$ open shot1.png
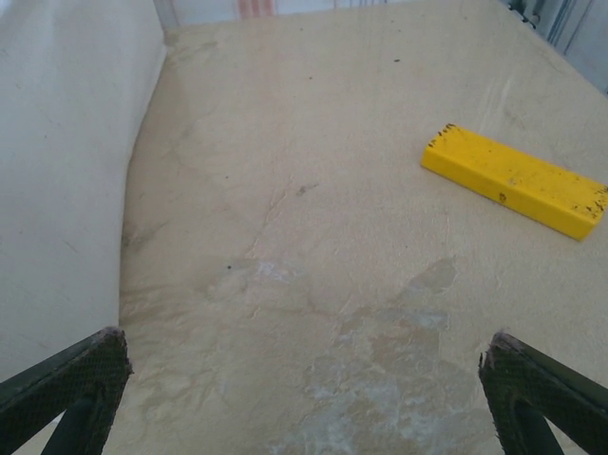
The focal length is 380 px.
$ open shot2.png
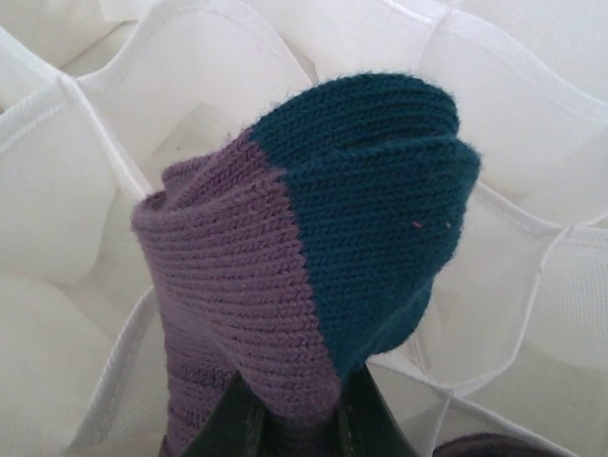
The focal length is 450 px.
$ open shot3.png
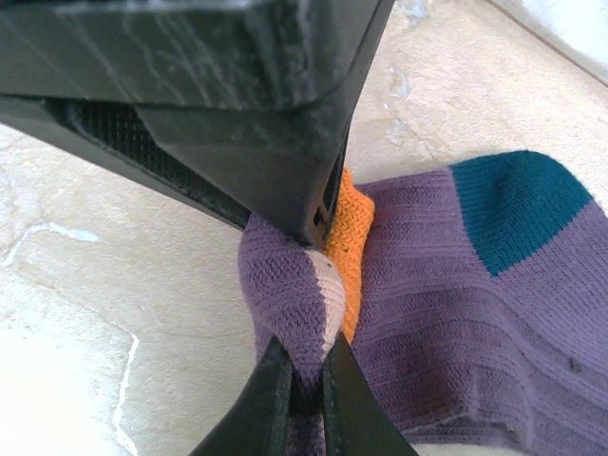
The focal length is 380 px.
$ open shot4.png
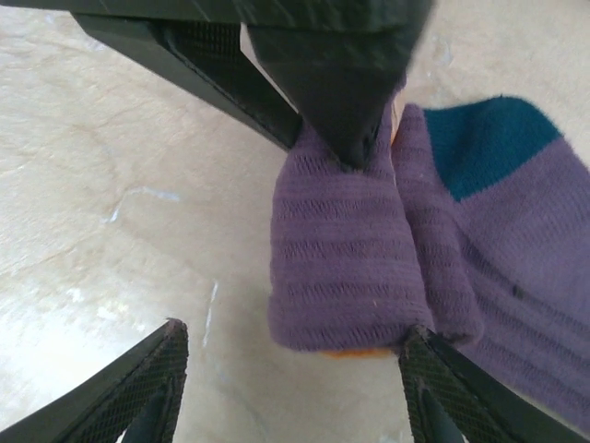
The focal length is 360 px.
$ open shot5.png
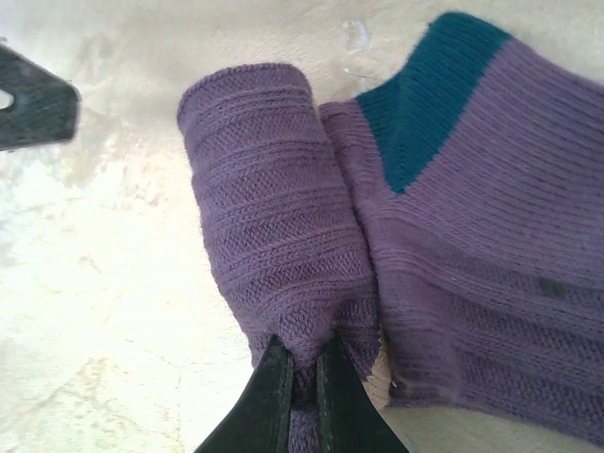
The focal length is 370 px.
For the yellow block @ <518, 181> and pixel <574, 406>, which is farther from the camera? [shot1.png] the yellow block @ <518, 181>
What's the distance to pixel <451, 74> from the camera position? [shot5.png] 97 millimeters
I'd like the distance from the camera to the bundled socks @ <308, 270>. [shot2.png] 63 millimeters
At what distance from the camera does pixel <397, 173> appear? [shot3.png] 144 millimeters
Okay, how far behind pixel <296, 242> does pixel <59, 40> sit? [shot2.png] 177 millimeters
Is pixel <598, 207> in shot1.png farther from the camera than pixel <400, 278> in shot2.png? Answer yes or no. yes
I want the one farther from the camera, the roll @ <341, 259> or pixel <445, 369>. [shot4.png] the roll @ <341, 259>
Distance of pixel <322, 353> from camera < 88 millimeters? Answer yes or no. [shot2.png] yes
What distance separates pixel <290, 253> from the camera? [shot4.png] 103 millimeters
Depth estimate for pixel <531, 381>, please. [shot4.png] 130 millimeters
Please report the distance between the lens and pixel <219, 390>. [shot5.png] 127 millimeters
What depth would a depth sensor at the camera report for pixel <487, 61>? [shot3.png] 168 millimeters
